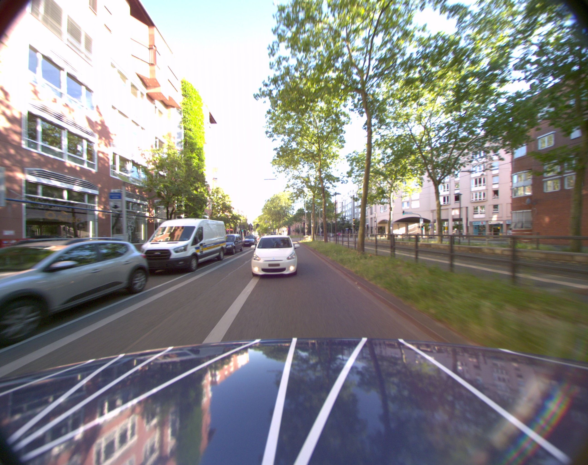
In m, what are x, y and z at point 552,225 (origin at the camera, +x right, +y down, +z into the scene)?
(28.50, -1.04, 22.82)

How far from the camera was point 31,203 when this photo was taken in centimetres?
967

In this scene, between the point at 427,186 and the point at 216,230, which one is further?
the point at 427,186

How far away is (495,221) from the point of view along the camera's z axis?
127ft

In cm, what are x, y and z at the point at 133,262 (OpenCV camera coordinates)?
(-444, 77, 569)

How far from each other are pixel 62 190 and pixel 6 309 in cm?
1662

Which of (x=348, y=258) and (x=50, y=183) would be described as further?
(x=50, y=183)

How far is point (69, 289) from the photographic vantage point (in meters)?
3.92

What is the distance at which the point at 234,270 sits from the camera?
959cm

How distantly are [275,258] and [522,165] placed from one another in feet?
117

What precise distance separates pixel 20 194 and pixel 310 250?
57.1 feet

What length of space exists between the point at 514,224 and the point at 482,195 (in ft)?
54.3

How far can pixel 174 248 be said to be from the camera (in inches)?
323

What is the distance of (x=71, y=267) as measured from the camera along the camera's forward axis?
5359 mm

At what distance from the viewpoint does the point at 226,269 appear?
9.87 m

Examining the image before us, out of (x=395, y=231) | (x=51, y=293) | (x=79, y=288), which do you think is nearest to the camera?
(x=51, y=293)

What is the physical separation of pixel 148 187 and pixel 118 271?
59.2 ft

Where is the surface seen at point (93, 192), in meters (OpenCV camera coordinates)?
(-13.50, -2.84, 13.84)

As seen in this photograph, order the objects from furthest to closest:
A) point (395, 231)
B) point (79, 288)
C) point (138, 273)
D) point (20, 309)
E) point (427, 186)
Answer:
point (395, 231) > point (427, 186) > point (138, 273) > point (79, 288) > point (20, 309)

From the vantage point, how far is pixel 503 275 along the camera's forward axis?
5.59m

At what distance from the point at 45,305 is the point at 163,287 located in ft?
11.2

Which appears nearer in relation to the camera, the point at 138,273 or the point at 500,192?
the point at 138,273

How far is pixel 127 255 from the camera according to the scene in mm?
5648
